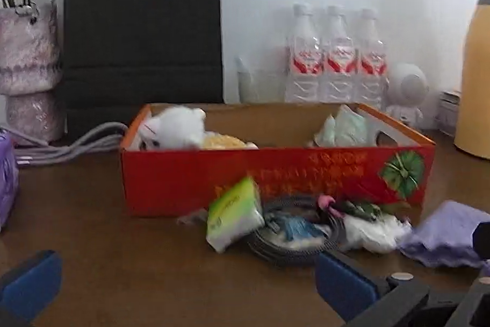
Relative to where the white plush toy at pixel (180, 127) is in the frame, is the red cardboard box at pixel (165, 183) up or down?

down

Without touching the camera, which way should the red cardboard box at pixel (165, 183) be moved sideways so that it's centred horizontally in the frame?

right

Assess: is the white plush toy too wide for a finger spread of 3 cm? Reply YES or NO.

YES

